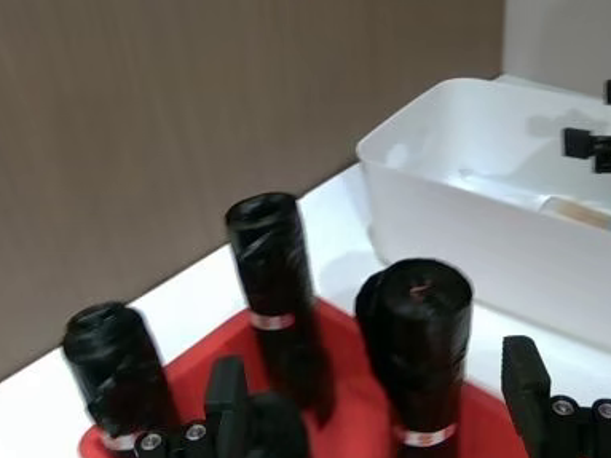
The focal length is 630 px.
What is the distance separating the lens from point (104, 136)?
515 mm

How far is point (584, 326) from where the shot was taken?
1.533 ft

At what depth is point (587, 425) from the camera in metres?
0.156

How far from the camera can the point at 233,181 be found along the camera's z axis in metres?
0.628

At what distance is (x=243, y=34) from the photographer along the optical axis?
1.857 ft

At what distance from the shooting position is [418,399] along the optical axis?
1.095ft

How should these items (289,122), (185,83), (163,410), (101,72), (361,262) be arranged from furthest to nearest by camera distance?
(289,122), (361,262), (185,83), (101,72), (163,410)

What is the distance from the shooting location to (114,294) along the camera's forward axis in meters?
0.584

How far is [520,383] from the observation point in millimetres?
165

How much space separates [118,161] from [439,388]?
1.092 feet

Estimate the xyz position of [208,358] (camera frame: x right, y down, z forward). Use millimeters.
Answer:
(-64, 85, 437)

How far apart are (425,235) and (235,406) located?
0.374m

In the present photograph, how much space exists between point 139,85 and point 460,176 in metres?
0.352

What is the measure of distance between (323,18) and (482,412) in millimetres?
416

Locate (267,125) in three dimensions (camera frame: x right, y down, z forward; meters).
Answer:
(-0.038, -0.104, 0.629)

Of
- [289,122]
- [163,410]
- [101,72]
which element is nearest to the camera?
[163,410]

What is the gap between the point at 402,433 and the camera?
1.166 feet

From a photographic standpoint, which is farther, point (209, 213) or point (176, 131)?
point (209, 213)

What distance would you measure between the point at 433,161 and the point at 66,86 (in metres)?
0.363

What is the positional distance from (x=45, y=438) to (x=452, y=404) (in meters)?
0.312

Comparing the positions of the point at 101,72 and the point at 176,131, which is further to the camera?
the point at 176,131

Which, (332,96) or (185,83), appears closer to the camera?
(185,83)

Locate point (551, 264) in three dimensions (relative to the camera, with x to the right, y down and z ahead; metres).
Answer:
(0.180, 0.026, 0.454)
